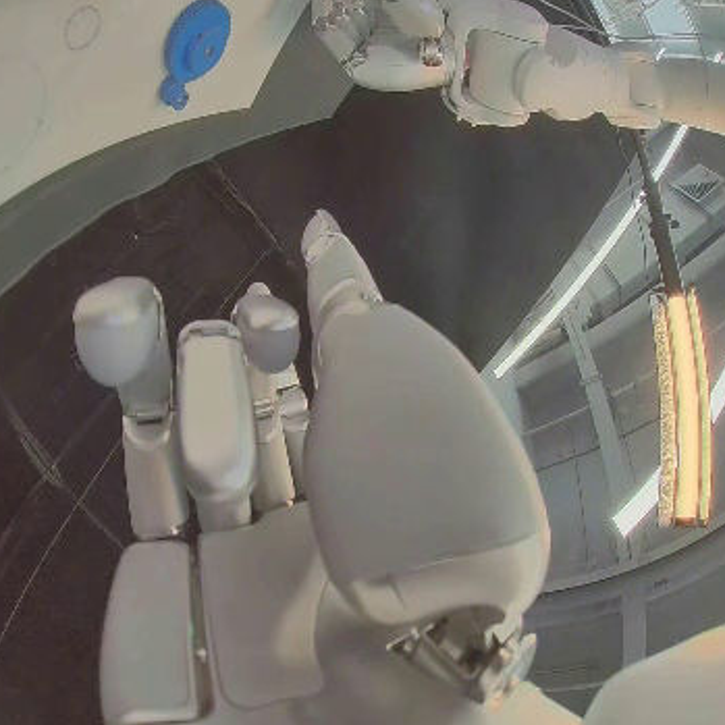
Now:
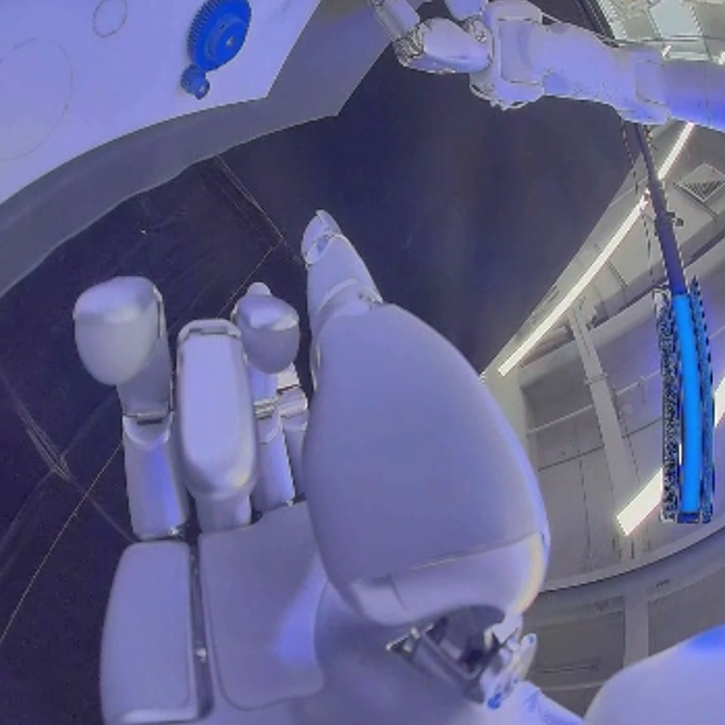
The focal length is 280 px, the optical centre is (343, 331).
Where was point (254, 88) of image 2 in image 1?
[237, 97]
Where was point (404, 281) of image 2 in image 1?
[401, 281]
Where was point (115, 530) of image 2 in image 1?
[107, 536]
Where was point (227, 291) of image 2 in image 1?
[222, 294]
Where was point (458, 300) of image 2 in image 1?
[452, 302]
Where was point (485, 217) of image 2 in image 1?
[479, 219]
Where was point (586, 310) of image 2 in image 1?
[582, 312]
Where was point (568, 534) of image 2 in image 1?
[565, 535]
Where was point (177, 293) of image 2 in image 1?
[172, 297]
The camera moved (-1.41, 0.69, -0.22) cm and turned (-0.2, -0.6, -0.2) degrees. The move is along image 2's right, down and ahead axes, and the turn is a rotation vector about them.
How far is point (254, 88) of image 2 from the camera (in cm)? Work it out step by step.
In image 1: (237, 97)
Lens distortion: too large to triangulate
Depth by eye ≈ 29.5 cm
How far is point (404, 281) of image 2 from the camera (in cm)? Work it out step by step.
In image 1: (401, 281)
Lens distortion: too large to triangulate
Depth by eye ≈ 119.7 cm
